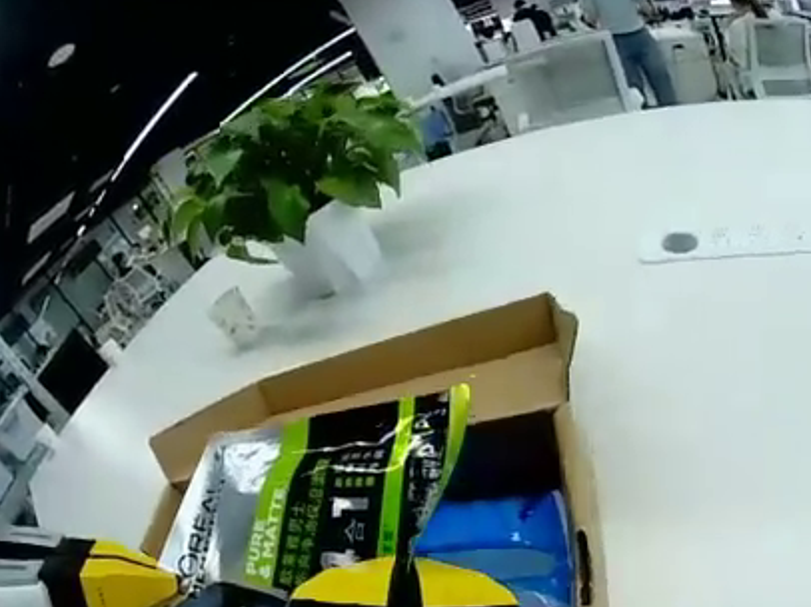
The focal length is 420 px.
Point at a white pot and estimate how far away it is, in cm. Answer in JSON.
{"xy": [336, 258], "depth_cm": 58.7}
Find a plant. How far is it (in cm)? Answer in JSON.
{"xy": [296, 154], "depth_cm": 48.2}
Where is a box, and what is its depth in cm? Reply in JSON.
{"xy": [510, 350], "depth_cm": 32.7}
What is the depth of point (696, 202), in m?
0.371
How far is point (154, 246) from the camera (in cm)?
478.4
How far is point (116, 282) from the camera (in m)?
4.553
